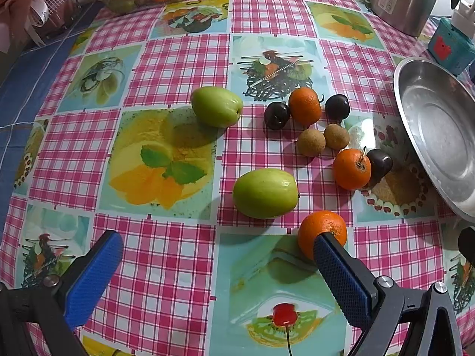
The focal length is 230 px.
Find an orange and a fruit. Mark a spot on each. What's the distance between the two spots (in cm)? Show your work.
Orange: at (323, 221), depth ≈ 15.3 cm
Fruit: at (264, 192), depth ≈ 16.2 cm
Offset in the image plane ≈ 4.9 cm
Depth offset = 16.2 - 15.3 = 0.9 cm
Distance = √(offset in the image plane² + depth offset²) = √(4.9² + 0.9²) = 5.0 cm
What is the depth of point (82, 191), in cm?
21.6
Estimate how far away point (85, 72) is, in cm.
29.2
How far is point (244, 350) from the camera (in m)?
0.14
